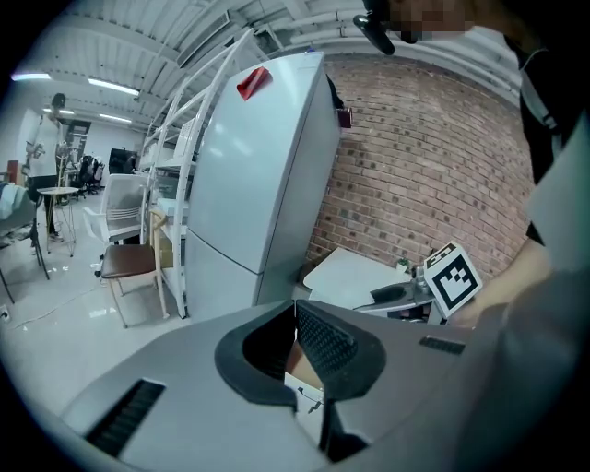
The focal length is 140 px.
Q: how much farther is the point at (316, 166) compared to the point at (241, 246)
[m]
A: about 0.142 m
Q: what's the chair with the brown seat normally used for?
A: sitting on
Q: How far does the camera sit from the point at (318, 171) in m?
A: about 0.634 m
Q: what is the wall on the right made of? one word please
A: brick
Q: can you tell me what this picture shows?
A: a fisheye view from a gripper in a bright indoor room, with a tall pale fridge-like unit, a white shelving rack, some chairs and a person standing in the background.
Q: Figure out whether the point at (266, 246) or the point at (369, 202) is nearer the camera.
A: the point at (266, 246)
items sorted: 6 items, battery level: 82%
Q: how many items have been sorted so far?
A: 6 items have been sorted so far.
Q: Estimate how far from the lens the tall grey cabinet at (248, 183) is. [m]
A: about 0.419 m
